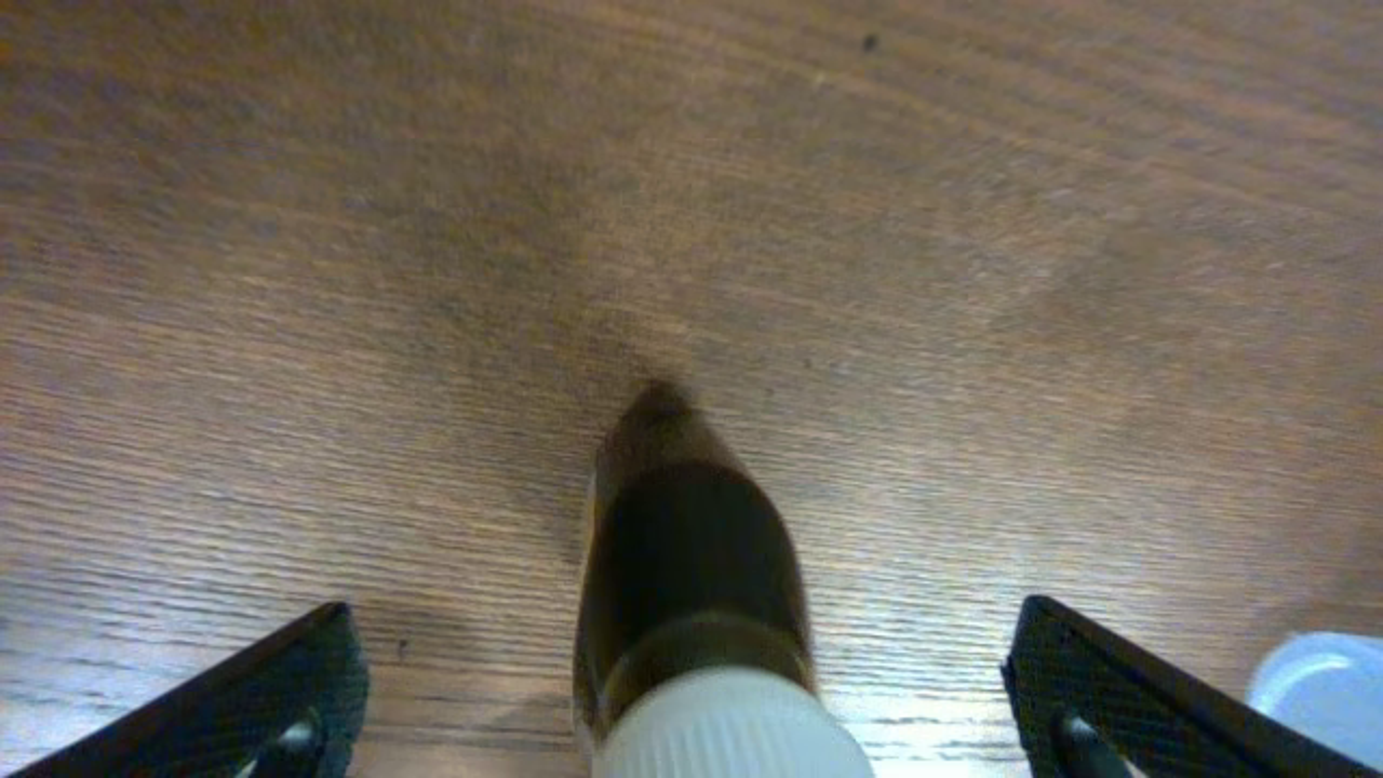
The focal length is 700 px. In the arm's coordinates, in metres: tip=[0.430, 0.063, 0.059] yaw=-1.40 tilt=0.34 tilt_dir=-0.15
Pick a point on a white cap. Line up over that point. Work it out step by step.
White cap: at (727, 722)
Where the gripper would land: (657, 494)
Error right in the image ≈ 0.001 m
Error up in the image ≈ 0.009 m (as if seen from straight overhead; perspective puts the point's pixel below the landing spot)
Image right, in the arm's axes = (cos(yaw), sin(yaw)) = (cos(-1.40), sin(-1.40)) = (0.170, -0.985)
Image up, in the arm's axes = (-sin(yaw), cos(yaw)) = (0.985, 0.170)
Move = error right × image right + error up × image up = 0.001 × (0.170, -0.985) + 0.009 × (0.985, 0.170) = (0.009, 0.001) m
New position = tip + move = (0.430, 0.063) + (0.009, 0.001) = (0.439, 0.064) m
Distance to move = √(0.009² + 0.001²) = 0.009 m
Already lined up (within 0.02 m)? 0.009 < 0.02, so yes
